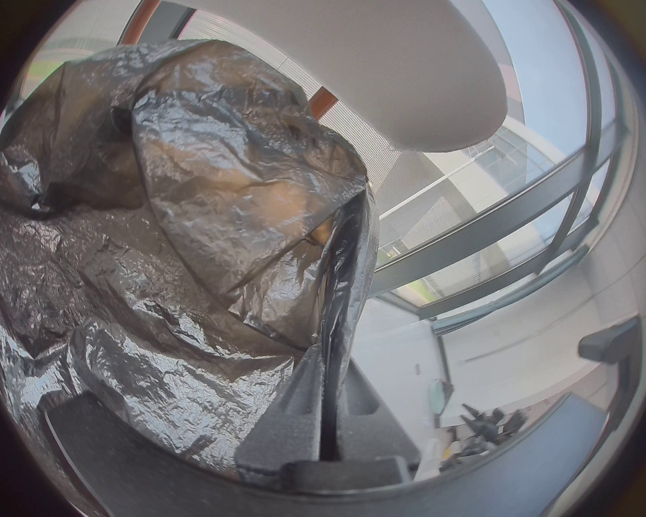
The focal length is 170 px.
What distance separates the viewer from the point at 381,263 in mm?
1113

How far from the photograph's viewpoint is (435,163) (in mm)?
547

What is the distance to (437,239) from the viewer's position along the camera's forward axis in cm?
92.7
